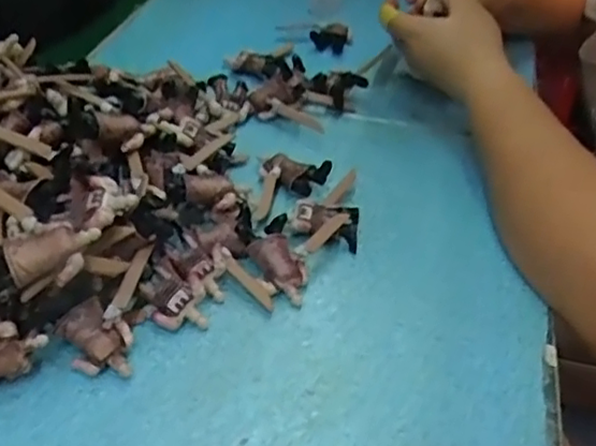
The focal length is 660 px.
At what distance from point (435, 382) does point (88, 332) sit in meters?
0.201

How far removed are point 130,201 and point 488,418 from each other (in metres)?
0.236

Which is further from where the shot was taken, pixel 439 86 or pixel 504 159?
pixel 439 86

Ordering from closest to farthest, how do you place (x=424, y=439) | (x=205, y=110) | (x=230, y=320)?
1. (x=424, y=439)
2. (x=230, y=320)
3. (x=205, y=110)

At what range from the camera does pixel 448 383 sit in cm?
39.0

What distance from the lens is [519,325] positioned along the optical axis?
1.409 ft

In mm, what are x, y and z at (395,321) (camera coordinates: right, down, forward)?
(62, 62, 420)

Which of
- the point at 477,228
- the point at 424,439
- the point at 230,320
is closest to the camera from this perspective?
the point at 424,439

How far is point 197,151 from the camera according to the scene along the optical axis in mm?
494

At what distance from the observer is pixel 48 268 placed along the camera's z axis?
34.2cm

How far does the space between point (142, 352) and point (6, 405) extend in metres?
0.076

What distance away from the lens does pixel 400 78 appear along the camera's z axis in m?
0.626

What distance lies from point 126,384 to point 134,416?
0.021 meters

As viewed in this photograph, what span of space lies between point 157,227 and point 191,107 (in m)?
0.176

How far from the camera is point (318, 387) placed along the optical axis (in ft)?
1.243

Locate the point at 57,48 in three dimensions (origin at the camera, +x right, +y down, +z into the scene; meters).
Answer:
(-0.252, -0.183, 0.682)

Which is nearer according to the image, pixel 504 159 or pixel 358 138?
pixel 504 159

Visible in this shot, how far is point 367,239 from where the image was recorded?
474 millimetres

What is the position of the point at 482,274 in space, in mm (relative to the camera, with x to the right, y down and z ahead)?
(127, 36, 458)

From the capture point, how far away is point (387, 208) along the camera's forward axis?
495 millimetres

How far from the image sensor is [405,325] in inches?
16.48

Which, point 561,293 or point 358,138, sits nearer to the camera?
point 561,293

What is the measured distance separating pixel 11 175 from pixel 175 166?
108 millimetres
